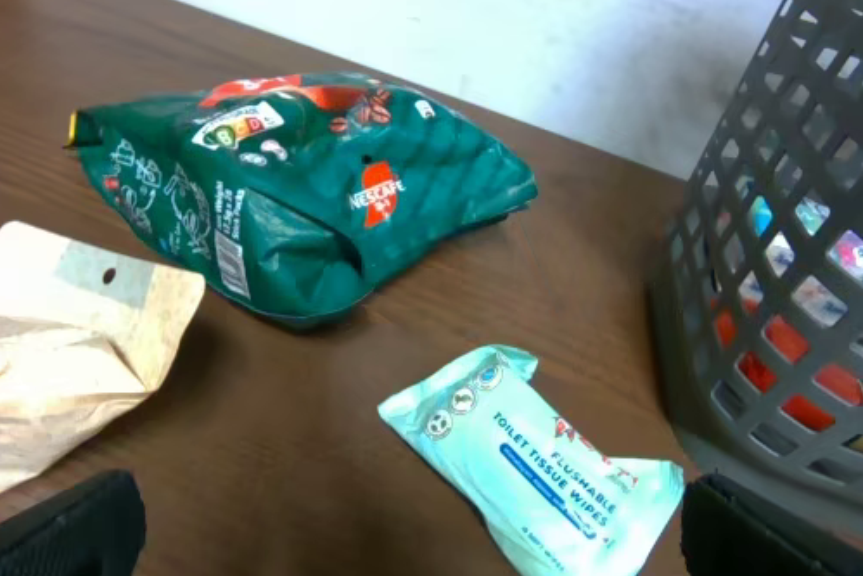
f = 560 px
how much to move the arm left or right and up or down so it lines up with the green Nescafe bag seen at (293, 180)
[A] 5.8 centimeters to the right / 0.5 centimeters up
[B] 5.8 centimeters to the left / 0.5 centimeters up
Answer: B
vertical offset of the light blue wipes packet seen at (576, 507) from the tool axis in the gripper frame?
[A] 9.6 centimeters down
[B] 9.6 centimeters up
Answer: A
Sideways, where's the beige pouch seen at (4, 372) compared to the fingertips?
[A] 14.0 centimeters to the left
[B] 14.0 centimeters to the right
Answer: A
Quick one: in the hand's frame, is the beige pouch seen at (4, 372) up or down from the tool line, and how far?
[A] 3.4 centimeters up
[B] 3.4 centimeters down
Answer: B
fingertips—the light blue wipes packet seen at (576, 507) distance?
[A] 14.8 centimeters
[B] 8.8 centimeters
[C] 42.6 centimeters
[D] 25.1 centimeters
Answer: A
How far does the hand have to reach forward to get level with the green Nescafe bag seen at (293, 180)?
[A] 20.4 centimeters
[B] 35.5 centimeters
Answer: A
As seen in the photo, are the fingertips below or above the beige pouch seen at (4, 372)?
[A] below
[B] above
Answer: A
